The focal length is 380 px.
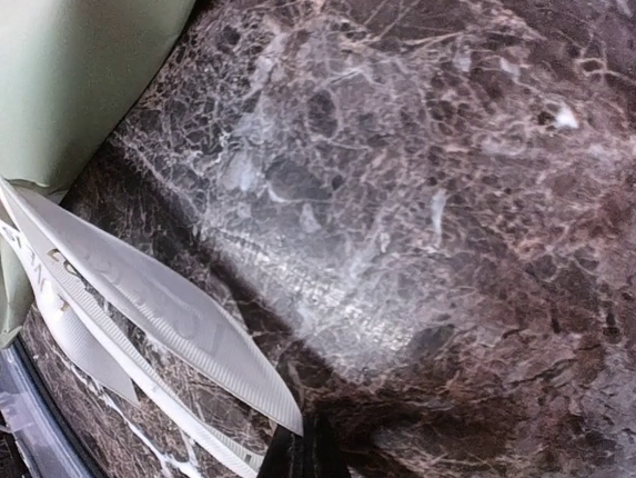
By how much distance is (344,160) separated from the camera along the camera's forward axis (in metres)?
0.082

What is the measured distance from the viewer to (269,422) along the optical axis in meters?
0.107

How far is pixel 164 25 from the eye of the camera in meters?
0.099

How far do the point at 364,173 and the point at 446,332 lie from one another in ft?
0.124

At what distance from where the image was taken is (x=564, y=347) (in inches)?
2.44

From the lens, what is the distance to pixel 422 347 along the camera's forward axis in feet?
0.257

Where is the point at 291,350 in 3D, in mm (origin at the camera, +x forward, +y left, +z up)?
(98, 7, -30)

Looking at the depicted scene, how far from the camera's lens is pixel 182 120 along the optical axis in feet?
0.357

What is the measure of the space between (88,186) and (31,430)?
45.7 centimetres

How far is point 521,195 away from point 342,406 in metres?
0.066

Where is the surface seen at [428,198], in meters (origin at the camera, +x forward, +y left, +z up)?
(0.074, -0.022, 0.008)

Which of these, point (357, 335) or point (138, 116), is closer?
point (357, 335)

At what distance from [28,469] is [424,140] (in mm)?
896

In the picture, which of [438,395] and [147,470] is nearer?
[438,395]

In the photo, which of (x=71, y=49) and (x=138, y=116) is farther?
(x=138, y=116)

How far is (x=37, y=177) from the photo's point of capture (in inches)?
4.55

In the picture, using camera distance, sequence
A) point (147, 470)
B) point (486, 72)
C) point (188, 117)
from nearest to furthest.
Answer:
point (486, 72) < point (188, 117) < point (147, 470)

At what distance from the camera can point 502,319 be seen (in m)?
0.069

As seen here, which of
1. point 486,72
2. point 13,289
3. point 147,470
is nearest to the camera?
point 486,72

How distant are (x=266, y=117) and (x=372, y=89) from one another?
0.029 metres

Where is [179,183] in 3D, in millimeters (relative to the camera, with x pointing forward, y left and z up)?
(113, 43, 17)

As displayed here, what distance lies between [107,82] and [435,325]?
12.1cm

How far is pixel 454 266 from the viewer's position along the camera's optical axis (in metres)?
0.073
